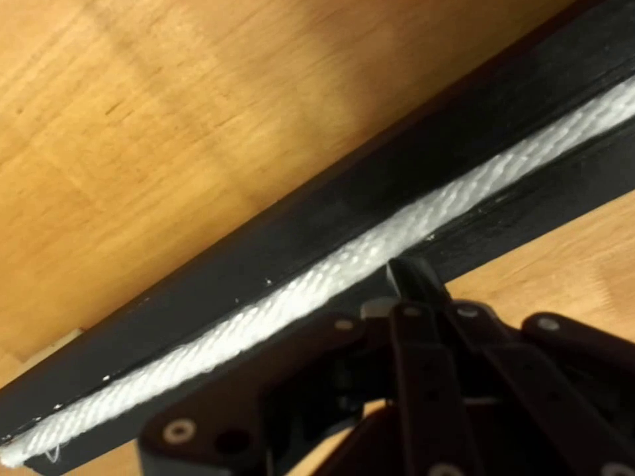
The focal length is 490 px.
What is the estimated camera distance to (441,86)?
214 millimetres

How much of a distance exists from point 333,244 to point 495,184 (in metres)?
0.066

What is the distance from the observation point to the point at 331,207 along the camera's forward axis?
0.621 feet

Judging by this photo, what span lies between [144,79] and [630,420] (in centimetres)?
22.1

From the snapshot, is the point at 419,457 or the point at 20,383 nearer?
the point at 419,457

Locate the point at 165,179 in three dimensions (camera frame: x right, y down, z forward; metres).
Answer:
(-0.079, -0.030, 0.253)

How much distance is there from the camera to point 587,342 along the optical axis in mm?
111

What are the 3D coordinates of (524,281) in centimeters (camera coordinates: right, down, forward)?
(11.4, 2.4, 26.5)

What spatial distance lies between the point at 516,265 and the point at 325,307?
0.115m

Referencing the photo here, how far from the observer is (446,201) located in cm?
18.0

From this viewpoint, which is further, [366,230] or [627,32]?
[366,230]

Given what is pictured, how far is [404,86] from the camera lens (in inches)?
8.46

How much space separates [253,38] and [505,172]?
0.120 meters

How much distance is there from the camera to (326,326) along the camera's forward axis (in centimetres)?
11.8

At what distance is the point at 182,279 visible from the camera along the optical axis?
22.0 cm

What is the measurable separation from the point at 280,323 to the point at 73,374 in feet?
0.399

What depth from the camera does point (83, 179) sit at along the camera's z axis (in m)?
0.258

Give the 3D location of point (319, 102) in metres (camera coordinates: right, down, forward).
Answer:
(0.001, -0.062, 0.223)

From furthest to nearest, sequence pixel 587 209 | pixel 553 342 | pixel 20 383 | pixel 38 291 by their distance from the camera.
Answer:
pixel 38 291
pixel 20 383
pixel 587 209
pixel 553 342

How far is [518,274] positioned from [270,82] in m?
0.165

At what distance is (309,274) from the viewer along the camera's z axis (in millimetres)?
206

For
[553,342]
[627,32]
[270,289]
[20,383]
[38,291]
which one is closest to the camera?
[553,342]

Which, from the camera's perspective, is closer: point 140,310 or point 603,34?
point 603,34
